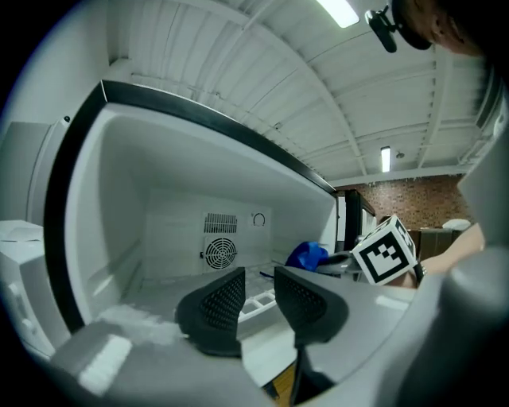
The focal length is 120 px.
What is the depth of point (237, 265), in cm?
31.0
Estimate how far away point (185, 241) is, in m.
0.238
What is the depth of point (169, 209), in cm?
22.0
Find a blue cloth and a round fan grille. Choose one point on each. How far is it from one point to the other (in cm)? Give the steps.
Blue cloth: at (306, 257), depth ≈ 20.0 cm
Round fan grille: at (221, 252), depth ≈ 27.6 cm
Gap across the image ≈ 17.8 cm
Depth gap = 27.6 − 20.0 = 7.6 cm
Straight-line distance = √(gap across the image² + depth gap²) = √(17.8² + 7.6²) = 19.4 cm
